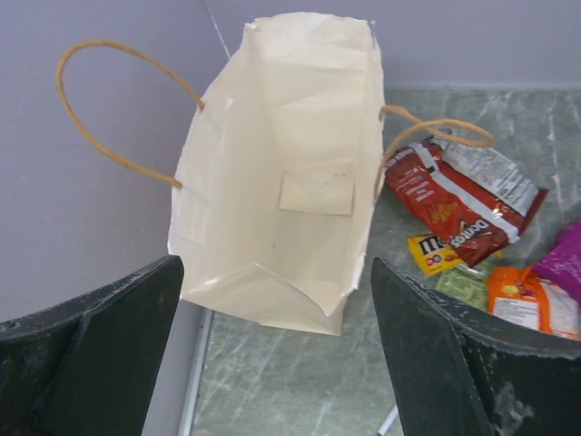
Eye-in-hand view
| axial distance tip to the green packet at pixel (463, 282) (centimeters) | 18 |
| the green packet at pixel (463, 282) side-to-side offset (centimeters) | 24 to the right |
